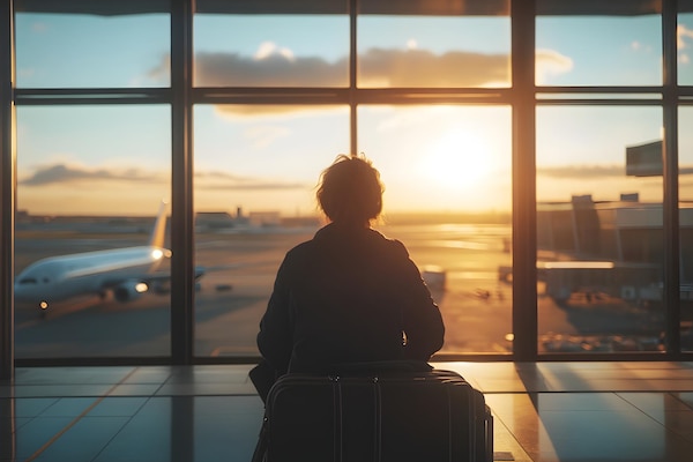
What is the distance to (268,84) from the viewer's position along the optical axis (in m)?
6.84

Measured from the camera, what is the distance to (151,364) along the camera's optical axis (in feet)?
21.9

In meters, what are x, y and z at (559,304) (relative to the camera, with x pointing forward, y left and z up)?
(6.98, -2.05, -0.70)

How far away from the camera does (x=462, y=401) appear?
2.06 m

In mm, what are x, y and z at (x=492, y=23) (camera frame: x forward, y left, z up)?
(6924, -1394, 1978)

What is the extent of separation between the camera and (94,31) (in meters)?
6.78

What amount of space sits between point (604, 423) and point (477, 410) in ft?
9.91

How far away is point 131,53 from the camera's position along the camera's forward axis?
6.74 metres

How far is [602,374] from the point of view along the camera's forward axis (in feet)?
20.4

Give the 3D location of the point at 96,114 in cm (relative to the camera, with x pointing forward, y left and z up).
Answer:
(676, 234, 109)

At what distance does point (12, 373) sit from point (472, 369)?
157 inches

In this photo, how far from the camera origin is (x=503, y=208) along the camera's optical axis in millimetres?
6946

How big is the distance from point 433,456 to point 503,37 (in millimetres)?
5602

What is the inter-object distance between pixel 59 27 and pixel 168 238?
2221mm

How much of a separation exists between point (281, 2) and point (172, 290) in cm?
289

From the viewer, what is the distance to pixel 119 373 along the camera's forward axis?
6.31 metres

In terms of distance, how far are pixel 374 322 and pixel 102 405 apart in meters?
3.63

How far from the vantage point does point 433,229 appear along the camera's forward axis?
6894 mm
